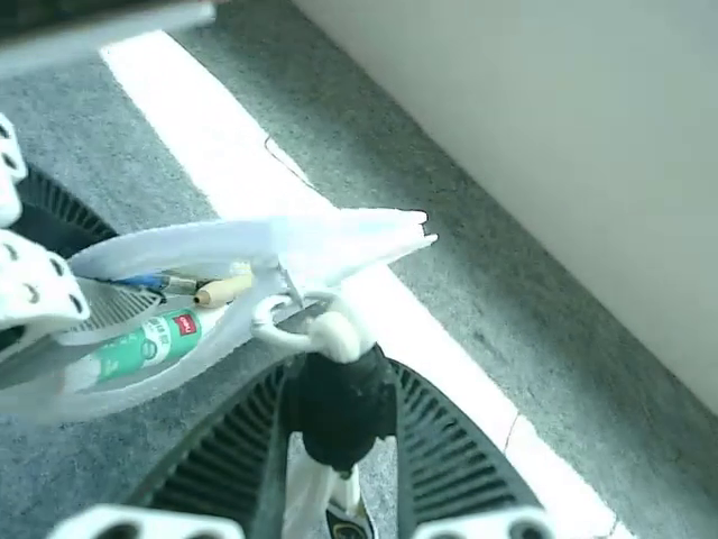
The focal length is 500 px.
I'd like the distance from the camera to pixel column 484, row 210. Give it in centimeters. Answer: About 47.0 centimeters.
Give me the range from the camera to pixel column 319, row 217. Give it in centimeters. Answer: About 13.5 centimeters.
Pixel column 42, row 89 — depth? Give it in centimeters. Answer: About 38.0 centimeters.
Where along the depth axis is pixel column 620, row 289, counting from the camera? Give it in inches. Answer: About 17.3 inches.
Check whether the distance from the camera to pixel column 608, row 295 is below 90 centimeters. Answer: Yes.
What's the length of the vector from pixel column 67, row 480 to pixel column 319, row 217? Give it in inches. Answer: About 8.7 inches.
